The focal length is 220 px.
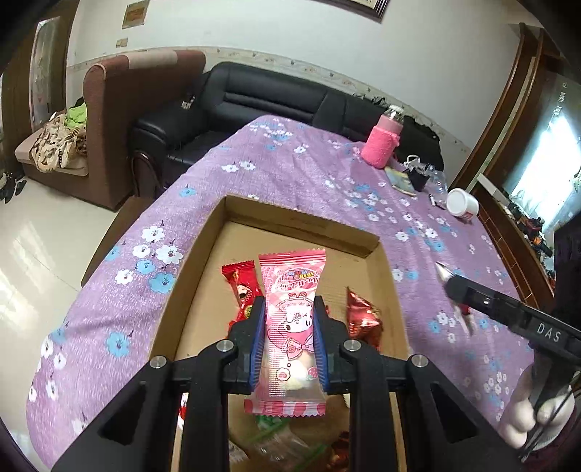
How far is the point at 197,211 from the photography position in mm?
253

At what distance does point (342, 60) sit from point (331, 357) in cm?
178.6

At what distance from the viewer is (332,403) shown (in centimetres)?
15.2

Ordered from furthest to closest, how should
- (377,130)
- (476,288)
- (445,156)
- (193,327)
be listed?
(445,156) > (377,130) > (193,327) > (476,288)

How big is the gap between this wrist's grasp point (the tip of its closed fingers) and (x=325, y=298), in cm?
11.2

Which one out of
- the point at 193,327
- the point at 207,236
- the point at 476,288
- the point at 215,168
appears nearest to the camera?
the point at 476,288

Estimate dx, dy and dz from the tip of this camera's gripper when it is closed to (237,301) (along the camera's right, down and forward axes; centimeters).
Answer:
(-4.4, 1.6, 5.8)

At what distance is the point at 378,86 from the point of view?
4.134 feet

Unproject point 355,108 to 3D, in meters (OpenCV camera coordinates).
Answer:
(0.440, -0.896, 1.238)

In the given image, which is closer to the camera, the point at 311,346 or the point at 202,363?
the point at 202,363

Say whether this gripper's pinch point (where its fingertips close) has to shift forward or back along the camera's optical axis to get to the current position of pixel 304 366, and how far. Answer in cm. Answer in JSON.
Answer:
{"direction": "back", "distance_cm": 3.5}

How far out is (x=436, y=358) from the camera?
0.22 metres

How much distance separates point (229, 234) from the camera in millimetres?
255

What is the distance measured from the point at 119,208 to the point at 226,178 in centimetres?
129.4

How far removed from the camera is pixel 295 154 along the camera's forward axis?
455 millimetres

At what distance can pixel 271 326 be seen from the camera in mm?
110

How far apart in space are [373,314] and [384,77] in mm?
1756

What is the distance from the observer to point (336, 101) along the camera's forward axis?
4.000ft

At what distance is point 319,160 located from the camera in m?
0.48

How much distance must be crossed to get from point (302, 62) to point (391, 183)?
135.6 centimetres

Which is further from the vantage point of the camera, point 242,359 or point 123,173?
point 123,173

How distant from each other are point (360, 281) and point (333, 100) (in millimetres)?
1383

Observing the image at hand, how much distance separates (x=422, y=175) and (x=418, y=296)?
430 mm

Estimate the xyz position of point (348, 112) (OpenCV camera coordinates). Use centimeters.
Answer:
(39.2, -85.9, 124.4)

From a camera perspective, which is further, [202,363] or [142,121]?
[142,121]

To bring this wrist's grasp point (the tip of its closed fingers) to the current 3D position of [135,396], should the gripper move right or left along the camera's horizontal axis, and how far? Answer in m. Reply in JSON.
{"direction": "left", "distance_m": 0.047}

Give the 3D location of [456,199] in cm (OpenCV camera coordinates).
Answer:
(50.9, -13.4, 52.8)
